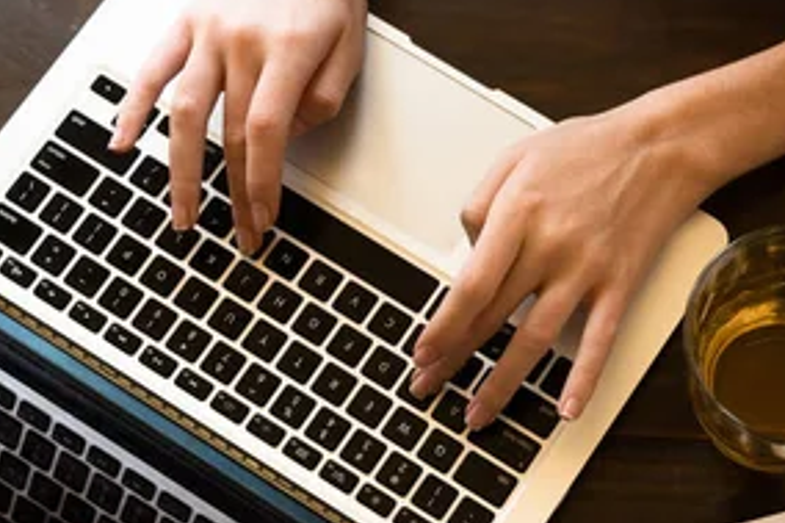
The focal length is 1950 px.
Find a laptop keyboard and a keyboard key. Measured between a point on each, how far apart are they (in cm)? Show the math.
Laptop keyboard: at (272, 330), depth ~ 88.4 cm
Keyboard key: at (355, 250), depth ~ 89.4 cm
Gap across the image ~ 5.2 cm
Depth gap = 89.4 - 88.4 = 1.0 cm
Total distance = sqrt(gap across the image**2 + depth gap**2) = sqrt(5.2**2 + 1.0**2) = 5.3 cm
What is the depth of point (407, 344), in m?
0.883
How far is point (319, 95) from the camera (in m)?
0.888
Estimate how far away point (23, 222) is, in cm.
89.2
